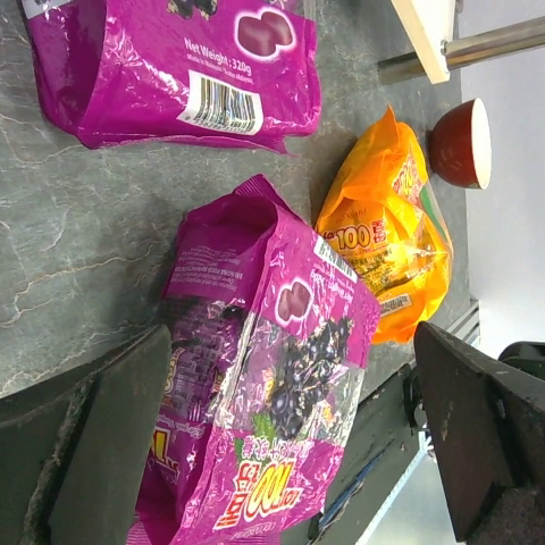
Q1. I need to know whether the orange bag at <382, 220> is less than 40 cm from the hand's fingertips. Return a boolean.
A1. true

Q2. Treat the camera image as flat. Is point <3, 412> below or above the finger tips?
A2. below

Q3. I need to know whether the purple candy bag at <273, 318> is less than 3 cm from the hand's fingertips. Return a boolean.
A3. false

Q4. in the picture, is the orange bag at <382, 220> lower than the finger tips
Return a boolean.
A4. false

